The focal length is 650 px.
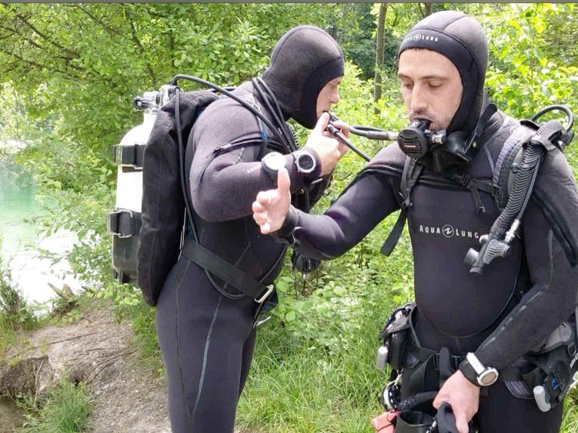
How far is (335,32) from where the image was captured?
29.4 feet

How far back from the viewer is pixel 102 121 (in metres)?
5.65

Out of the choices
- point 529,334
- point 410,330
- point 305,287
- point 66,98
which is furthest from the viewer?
point 66,98

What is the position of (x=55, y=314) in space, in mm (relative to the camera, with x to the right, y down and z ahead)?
(-2667, 1127, 7445)

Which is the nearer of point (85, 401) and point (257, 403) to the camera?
point (257, 403)

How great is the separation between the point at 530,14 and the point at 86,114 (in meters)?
3.79

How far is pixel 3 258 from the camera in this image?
7.47 meters

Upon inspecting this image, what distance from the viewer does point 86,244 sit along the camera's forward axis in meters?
5.06

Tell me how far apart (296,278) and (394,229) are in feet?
9.51

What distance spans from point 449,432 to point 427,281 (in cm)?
42

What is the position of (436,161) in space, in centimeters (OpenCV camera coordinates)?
(40, -15, 173)

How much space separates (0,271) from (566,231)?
6.37m

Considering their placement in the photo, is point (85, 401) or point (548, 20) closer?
point (548, 20)

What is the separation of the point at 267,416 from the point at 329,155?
2.51 metres

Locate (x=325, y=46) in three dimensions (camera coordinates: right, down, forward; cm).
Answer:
(12, -58, 221)

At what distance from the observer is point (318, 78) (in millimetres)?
2225

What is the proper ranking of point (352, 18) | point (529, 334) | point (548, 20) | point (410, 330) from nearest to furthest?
point (529, 334) → point (410, 330) → point (548, 20) → point (352, 18)

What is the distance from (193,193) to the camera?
1.87m

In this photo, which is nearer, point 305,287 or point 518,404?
point 518,404

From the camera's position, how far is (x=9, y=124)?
8.38m

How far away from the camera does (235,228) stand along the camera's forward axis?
2.14 meters

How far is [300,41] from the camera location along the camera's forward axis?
2207 millimetres

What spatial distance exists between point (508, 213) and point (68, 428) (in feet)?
14.2
